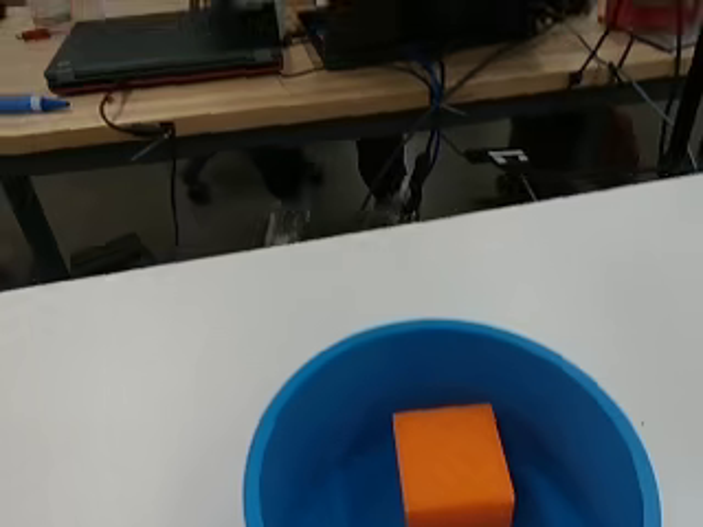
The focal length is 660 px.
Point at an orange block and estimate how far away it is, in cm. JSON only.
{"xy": [453, 464], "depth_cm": 31.9}
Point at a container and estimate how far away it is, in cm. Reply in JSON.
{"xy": [330, 440], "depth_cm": 34.0}
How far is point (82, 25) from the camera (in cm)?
117.8
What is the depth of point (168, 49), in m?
1.076
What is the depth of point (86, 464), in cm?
39.7
